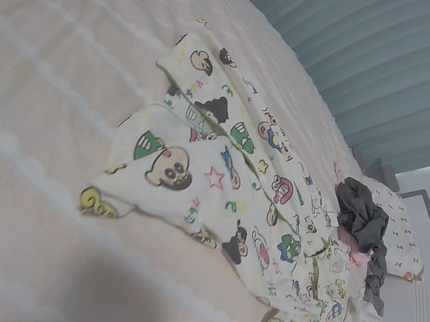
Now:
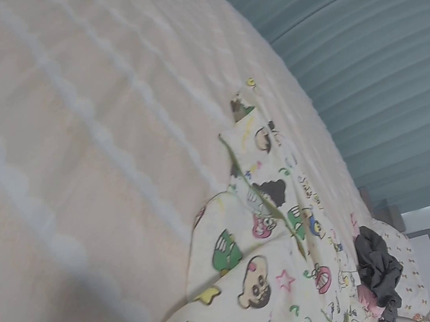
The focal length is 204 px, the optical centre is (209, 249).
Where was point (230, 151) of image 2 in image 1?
[168, 74]
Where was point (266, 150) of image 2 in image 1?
[204, 71]
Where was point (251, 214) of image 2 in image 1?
[188, 128]
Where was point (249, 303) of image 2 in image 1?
[160, 181]
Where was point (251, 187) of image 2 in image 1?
[193, 105]
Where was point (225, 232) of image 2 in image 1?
[149, 133]
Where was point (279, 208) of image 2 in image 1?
[221, 124]
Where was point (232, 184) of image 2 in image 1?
[167, 100]
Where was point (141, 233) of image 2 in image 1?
[68, 131]
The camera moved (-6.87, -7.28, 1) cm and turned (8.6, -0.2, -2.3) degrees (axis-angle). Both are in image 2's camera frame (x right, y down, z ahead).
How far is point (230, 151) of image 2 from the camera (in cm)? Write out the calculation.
Same point in image 1: (168, 74)
Lens distortion: too large to triangulate
Estimated depth: about 22.9 cm
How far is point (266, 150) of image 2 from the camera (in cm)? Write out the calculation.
Same point in image 1: (204, 71)
Lens distortion: too large to triangulate
Estimated depth: about 24.4 cm
